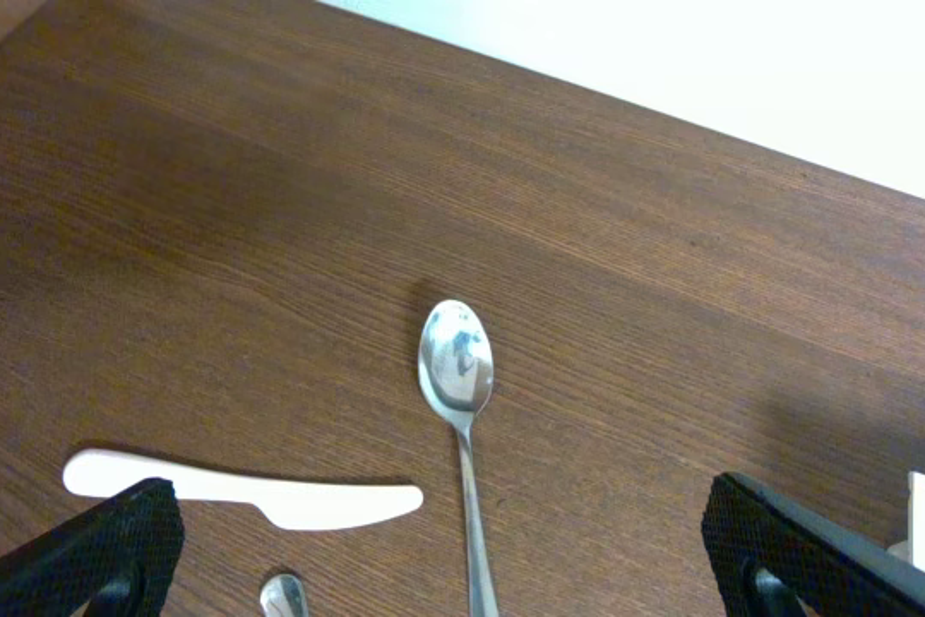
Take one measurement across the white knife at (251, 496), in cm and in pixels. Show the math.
Physical size ~ 17.2 cm
Edges: (63, 474), (405, 514)
Size in pixels = sqrt((405 - 63)**2 + (514 - 474)**2) = 344 px
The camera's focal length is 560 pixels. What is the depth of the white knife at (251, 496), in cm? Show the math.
Depth = focal length * physical size / size in pixels = 560 * 17.2 / 344 = 28.0 cm
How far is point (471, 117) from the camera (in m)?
0.398
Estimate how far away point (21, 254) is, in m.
0.331
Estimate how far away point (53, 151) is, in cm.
36.6
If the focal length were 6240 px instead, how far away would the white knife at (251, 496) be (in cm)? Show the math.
Depth = focal length * physical size / size in pixels = 6240 * 17.2 / 344 = 312.0 cm
